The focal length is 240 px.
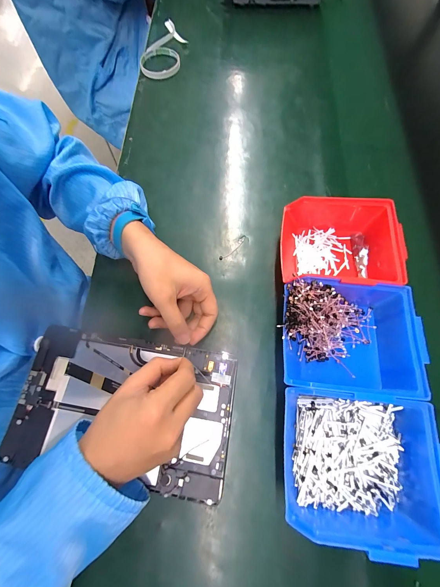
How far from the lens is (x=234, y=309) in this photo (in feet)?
1.131

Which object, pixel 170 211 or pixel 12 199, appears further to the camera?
pixel 170 211

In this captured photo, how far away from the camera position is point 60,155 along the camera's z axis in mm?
314

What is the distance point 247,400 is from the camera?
308 mm

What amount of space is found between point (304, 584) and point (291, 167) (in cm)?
54.1

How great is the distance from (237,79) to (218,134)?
15.9 cm

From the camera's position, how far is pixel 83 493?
0.197 metres

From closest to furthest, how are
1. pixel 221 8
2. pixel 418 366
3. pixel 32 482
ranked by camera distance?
1. pixel 32 482
2. pixel 418 366
3. pixel 221 8

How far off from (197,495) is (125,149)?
0.525 metres

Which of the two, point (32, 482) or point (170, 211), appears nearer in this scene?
point (32, 482)

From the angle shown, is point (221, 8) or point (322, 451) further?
point (221, 8)

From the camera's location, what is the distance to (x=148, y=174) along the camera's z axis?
1.357 feet

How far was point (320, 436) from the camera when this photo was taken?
27.7 cm

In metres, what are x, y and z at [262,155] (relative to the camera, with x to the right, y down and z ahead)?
(0.073, -0.243, 0.434)

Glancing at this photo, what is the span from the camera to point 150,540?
0.851 feet

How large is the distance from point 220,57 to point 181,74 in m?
0.099

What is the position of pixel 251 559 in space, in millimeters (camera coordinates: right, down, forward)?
(32, 276, 257)

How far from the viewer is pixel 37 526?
0.187 m

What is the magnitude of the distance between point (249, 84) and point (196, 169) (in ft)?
0.820

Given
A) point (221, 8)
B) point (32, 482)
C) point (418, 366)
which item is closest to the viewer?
point (32, 482)

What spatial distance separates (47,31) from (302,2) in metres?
0.677

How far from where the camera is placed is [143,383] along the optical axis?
0.248m

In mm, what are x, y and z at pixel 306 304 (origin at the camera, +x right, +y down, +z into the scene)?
(95, 12, 277)
